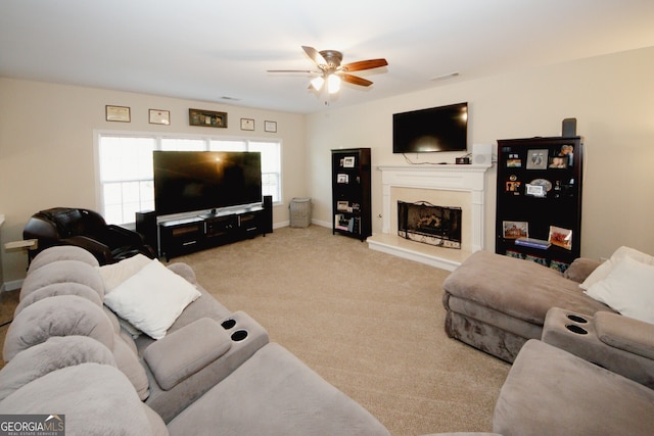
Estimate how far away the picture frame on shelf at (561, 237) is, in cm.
349.8
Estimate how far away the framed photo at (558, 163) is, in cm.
341.5
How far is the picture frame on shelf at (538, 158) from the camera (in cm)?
356.2
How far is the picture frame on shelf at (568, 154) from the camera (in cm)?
333.6
